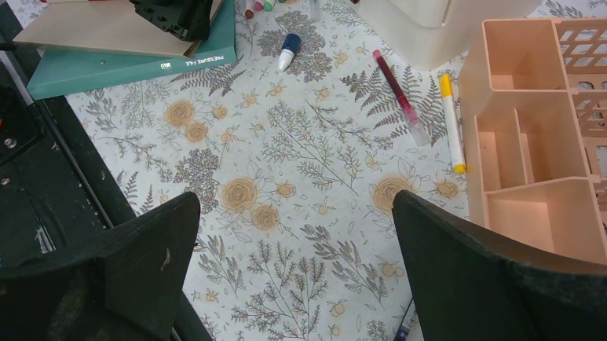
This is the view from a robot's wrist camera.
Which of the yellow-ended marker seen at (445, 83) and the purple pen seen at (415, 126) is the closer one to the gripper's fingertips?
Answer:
purple pen
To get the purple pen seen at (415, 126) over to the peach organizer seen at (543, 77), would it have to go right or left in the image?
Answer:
right
